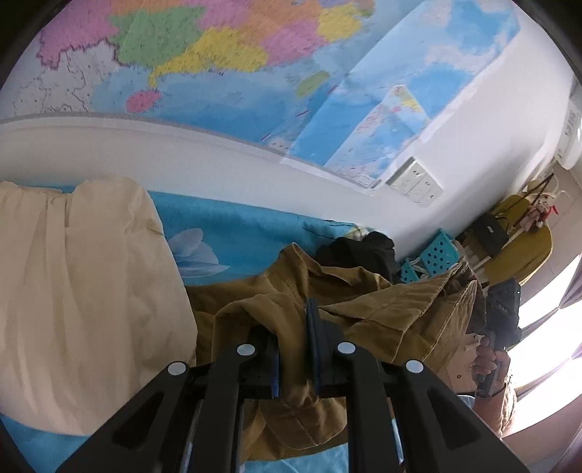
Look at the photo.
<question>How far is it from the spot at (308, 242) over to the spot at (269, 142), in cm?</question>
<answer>Around 23.8 centimeters.</answer>
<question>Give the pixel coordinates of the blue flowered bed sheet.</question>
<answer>(226, 233)</answer>
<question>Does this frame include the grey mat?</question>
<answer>No.</answer>
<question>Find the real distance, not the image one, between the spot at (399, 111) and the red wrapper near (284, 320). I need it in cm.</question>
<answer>No red wrapper in view.</answer>
